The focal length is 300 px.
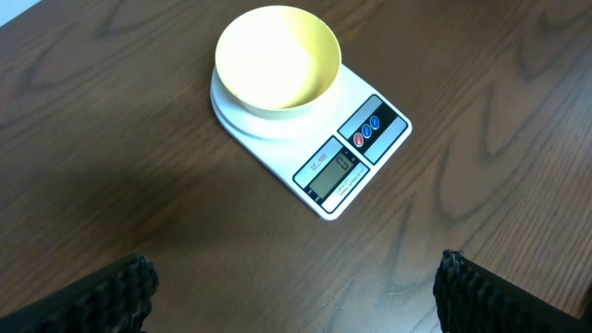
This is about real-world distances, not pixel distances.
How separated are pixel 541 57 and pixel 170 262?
52.7 cm

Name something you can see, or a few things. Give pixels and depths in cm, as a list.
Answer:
- scale (314, 143): 32.3 cm

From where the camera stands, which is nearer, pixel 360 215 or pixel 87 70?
pixel 360 215

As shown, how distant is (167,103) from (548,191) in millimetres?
454

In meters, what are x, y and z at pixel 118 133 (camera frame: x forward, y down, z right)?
(0.341, -0.038, -0.206)

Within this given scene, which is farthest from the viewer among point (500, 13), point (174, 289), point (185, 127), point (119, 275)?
point (500, 13)

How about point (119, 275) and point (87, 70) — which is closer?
point (119, 275)

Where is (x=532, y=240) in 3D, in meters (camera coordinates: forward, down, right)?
(0.319, 0.080, 0.251)

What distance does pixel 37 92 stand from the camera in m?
0.35

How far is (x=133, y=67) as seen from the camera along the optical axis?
0.37 m

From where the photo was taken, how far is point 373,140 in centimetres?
33.2

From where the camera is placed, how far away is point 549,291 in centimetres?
30.3

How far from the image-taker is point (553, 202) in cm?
33.5

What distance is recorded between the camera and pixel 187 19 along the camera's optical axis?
0.40m

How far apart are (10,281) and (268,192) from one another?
0.26m

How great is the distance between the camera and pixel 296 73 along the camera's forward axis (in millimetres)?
324

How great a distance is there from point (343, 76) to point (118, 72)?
0.28 meters

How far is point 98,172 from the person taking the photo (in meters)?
0.33
